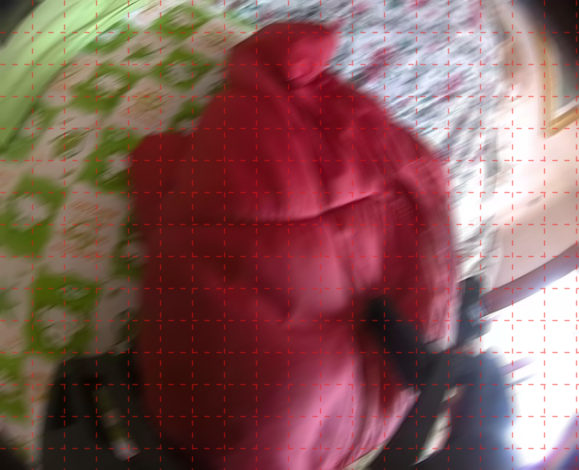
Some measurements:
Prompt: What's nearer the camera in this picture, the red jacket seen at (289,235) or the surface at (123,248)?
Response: The red jacket seen at (289,235).

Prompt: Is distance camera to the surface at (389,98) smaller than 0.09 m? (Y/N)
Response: N.

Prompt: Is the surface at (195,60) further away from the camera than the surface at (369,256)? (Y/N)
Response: Y.

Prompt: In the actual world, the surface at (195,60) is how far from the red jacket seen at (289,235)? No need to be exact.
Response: 0.17 m.

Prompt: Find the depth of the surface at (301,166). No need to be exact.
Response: 0.08 m.

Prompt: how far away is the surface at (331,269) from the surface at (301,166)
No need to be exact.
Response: 0.04 m.

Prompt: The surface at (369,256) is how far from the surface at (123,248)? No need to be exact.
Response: 0.13 m.

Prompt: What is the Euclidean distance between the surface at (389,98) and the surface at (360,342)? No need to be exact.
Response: 0.29 m.

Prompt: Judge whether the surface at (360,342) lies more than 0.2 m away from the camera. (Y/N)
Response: N.

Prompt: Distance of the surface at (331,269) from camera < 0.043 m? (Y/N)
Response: N.

